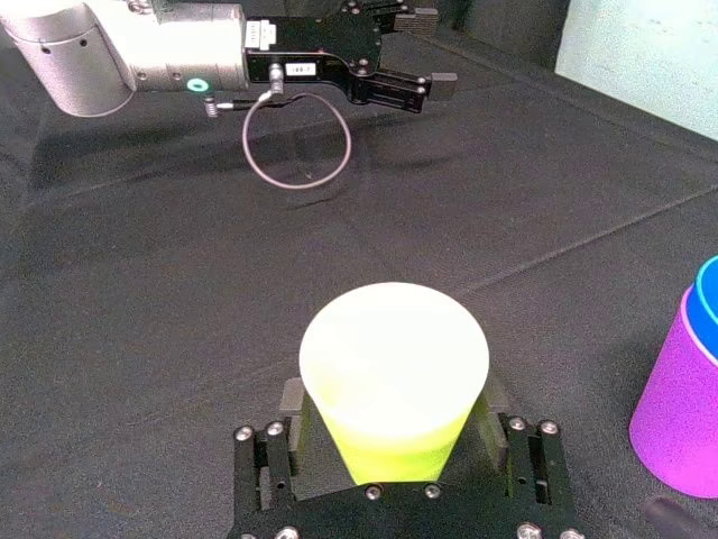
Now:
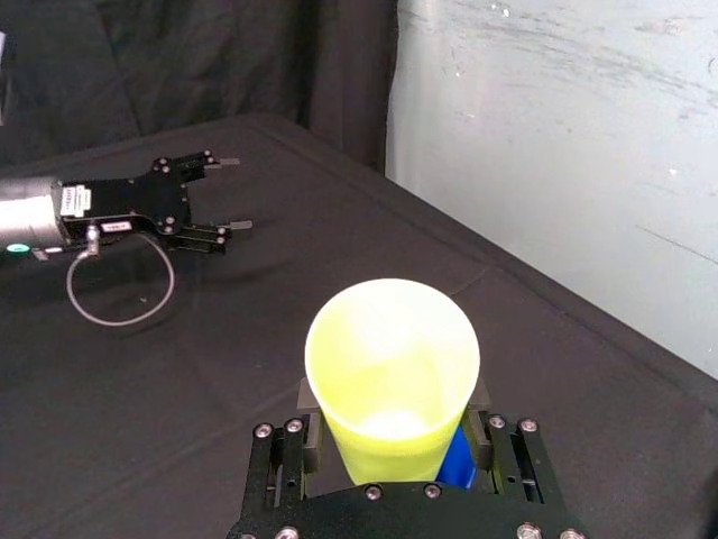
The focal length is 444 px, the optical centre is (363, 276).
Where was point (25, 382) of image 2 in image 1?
[192, 240]
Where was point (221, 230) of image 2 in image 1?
[421, 80]
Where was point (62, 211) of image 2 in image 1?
[246, 43]
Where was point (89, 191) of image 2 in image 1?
[274, 26]
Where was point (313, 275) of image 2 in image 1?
[501, 166]
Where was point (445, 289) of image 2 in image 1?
[679, 190]
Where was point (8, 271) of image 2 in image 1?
[170, 145]
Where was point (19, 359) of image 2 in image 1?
[185, 220]
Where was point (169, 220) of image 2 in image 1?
[363, 62]
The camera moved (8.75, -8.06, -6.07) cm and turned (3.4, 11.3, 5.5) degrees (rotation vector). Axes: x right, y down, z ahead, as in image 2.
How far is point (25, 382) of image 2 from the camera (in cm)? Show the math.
Match in image 1: (192, 240)
Lens distortion: small
Without the rotation = (192, 240) rotated by (-3.4, -11.3, -5.5) degrees = (80, 287)
Shift in y = 287 − 382 = -95 px
Pixels from centre = 287 − 276 = 11 px
Depth = (focal length × move down − pixels from centre × move ahead) / shift = (444 × (-8.06) − 11 × (-6.07)) / (-95) = (-3578.64 − (-66.77)) / (-95) = -3511.87 / (-95) = 37.0 cm
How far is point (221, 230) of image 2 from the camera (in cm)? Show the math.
Match in image 1: (421, 80)
Lens distortion: small
Without the rotation = (421, 80) rotated by (-3.4, -11.3, -5.5) degrees = (316, 111)
Shift in y = 111 − 230 = -119 px
Pixels from centre = 111 − 276 = -165 px
Depth = (focal length × move down − pixels from centre × move ahead) / shift = (444 × (-8.06) − (-165) × (-6.07)) / (-119) = (-3578.64 − 1001.55) / (-119) = -4580.19 / (-119) = 38.5 cm
